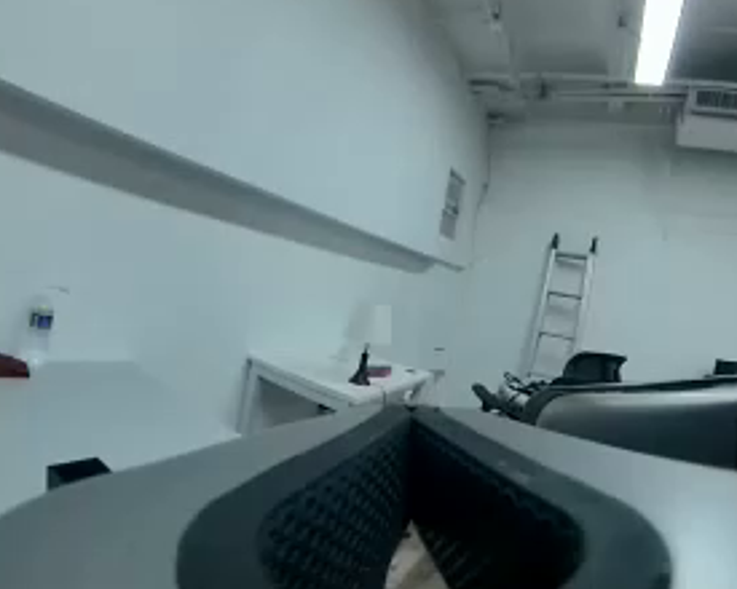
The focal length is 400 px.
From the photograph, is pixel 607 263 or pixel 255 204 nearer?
pixel 255 204

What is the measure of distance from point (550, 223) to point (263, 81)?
10.025ft

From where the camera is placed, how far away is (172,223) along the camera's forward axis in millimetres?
1281

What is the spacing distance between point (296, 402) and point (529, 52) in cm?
302.9

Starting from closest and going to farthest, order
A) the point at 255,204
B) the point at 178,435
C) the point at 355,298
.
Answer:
the point at 178,435 < the point at 255,204 < the point at 355,298

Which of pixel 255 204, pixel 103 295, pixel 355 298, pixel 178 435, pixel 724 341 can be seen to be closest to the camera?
pixel 178 435

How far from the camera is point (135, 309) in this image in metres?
1.244

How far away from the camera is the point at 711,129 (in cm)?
242.2

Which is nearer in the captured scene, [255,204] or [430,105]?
[255,204]

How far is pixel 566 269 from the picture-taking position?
3.364 meters

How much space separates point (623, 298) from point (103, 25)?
150.45 inches

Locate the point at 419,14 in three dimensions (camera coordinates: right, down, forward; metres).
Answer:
(0.305, -1.728, 2.108)

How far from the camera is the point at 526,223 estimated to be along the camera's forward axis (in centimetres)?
361.4

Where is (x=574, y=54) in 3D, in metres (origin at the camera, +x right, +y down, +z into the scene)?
(1.636, -1.847, 2.578)

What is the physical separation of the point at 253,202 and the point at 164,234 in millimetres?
402

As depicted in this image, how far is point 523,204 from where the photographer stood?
363.9cm

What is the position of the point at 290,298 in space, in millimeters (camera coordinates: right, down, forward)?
(-364, 23, 1901)

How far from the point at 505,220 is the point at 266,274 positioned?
272.2cm

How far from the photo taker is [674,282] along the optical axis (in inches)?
116.84

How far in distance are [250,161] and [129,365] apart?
79.4cm

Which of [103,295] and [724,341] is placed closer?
[103,295]

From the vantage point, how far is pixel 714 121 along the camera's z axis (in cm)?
229.9

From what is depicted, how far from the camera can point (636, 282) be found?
312.1 cm
